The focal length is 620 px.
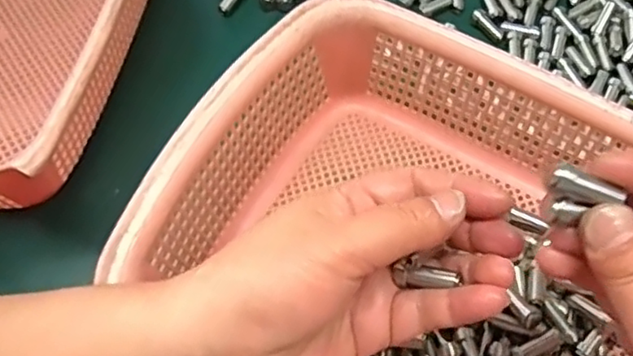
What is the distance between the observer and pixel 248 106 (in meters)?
0.323

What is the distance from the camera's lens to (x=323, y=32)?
1.094 ft

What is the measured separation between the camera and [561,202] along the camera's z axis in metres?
0.192

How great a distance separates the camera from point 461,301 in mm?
222

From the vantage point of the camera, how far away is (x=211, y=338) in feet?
0.681

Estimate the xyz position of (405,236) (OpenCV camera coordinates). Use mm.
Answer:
(32, 21, 217)

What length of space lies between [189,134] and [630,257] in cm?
20.1

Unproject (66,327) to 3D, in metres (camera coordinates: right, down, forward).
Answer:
(-0.088, 0.053, 0.230)

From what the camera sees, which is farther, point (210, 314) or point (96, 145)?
point (96, 145)

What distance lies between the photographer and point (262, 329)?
209mm

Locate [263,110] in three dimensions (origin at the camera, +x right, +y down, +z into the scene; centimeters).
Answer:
(-2.8, -3.6, 33.6)

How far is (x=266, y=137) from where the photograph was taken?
0.350 meters

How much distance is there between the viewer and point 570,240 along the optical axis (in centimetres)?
20.0

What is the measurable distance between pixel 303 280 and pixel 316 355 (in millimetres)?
38

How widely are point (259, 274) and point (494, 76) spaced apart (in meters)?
0.176

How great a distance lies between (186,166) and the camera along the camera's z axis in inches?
11.85

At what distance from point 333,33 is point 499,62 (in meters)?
0.090

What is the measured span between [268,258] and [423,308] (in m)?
0.065

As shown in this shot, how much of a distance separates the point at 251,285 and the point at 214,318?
0.051ft
